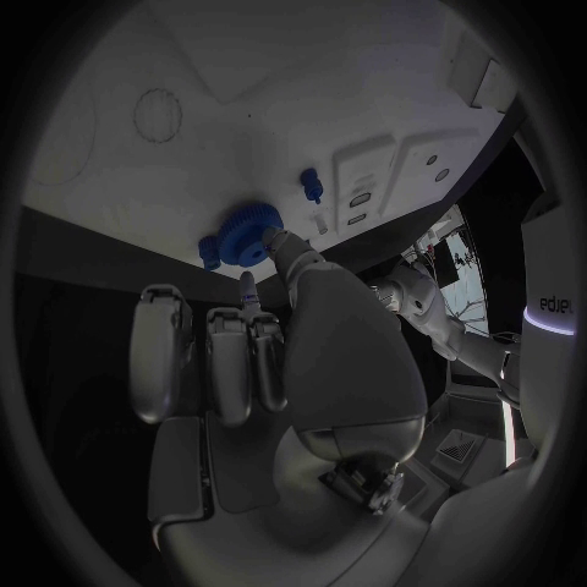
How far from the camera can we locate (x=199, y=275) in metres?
0.197

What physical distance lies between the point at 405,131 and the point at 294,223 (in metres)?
0.126

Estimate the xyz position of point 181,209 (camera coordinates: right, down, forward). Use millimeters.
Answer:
(-75, -47, 96)

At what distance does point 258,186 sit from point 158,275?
0.141m

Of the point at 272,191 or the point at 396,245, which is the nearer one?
the point at 272,191

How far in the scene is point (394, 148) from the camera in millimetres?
92

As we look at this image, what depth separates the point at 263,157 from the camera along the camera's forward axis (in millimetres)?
88

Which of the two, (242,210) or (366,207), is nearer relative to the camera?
(242,210)

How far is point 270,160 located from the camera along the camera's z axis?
0.092m

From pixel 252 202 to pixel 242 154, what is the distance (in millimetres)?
40

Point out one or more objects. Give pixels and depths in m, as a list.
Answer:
- board (245, 110): 0.059 m
- gear (243, 236): 0.131 m

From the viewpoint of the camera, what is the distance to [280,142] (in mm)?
82

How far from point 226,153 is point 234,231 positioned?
5.2 centimetres

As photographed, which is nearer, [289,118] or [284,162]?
[289,118]

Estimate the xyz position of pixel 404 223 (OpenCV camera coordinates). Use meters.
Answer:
(0.231, -0.113, 0.273)

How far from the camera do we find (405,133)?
0.285ft

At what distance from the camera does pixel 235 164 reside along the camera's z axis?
85 mm

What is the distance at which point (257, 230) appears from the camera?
0.131 meters
